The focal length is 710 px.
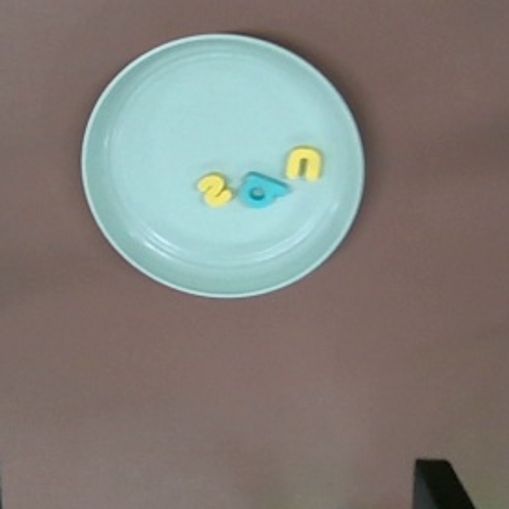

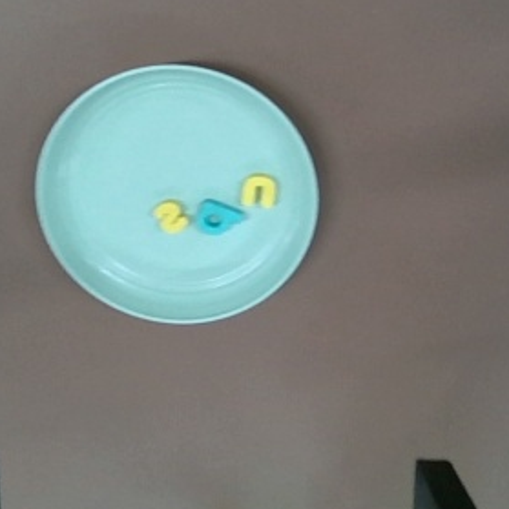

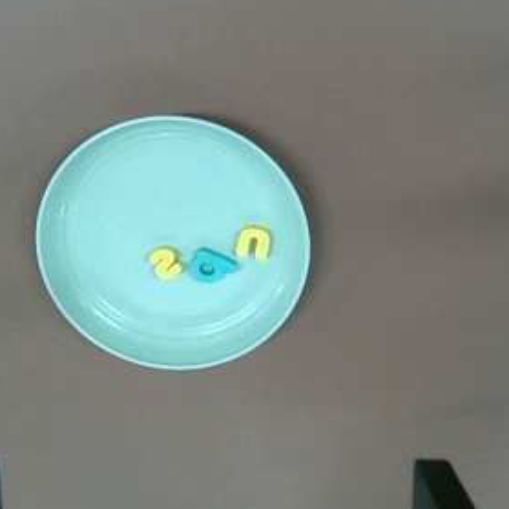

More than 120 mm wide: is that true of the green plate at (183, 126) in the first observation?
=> Yep.
